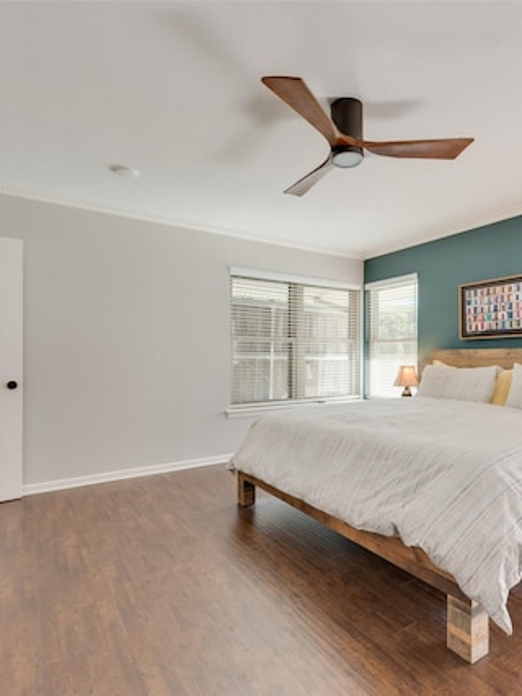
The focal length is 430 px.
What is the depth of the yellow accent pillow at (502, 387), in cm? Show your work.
Opposite edges: (506, 369), (498, 405)
True size ≈ 30.6 cm
Apparent size = √((506 − 498)² + (405 − 369)²) = 37 px
Distance from the camera = focal length × true size ÷ apparent size = 430 × 30.6 ÷ 37 = 355.6 cm
